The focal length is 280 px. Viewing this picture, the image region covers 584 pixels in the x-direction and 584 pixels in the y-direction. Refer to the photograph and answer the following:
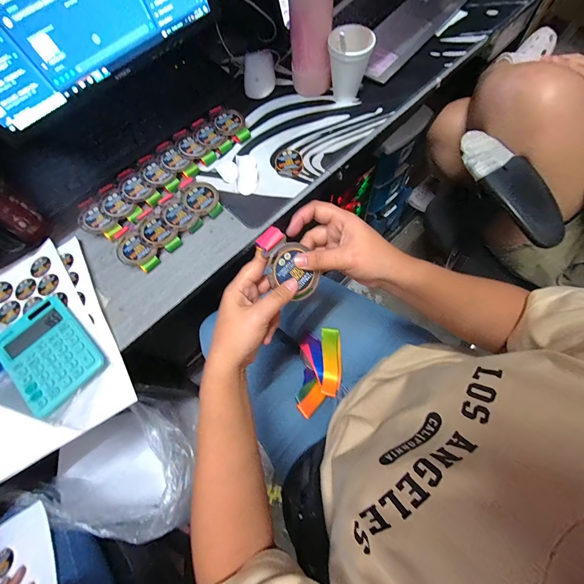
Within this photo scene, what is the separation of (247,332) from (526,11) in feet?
3.05

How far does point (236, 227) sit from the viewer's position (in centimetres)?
47.3

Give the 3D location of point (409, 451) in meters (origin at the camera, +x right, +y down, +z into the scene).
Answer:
(0.108, 0.147, 0.262)

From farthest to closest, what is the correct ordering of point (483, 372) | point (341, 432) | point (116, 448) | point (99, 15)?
point (116, 448) > point (99, 15) > point (341, 432) > point (483, 372)

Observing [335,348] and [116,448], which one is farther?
[116,448]

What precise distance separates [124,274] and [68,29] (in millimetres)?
384

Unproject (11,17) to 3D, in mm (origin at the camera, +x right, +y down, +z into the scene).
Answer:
(-391, -383, 397)

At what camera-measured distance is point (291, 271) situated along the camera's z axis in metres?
0.32

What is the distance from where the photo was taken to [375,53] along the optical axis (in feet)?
1.90

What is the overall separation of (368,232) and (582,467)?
0.24 m

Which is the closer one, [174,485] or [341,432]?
[341,432]

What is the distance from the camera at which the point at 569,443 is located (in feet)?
0.62

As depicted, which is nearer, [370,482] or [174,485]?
[370,482]

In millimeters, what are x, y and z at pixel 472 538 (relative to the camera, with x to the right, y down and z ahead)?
(113, 155, 179)

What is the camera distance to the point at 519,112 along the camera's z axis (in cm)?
47.8

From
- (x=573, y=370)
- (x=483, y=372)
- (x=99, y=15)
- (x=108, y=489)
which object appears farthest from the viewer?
(x=108, y=489)

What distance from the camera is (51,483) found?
535mm

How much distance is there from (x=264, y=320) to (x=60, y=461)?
2.045 feet

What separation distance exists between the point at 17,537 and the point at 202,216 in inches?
24.22

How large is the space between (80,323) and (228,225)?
10.32 inches

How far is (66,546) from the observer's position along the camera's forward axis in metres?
0.48

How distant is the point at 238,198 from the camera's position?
0.49 m

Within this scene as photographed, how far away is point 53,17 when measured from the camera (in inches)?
16.61
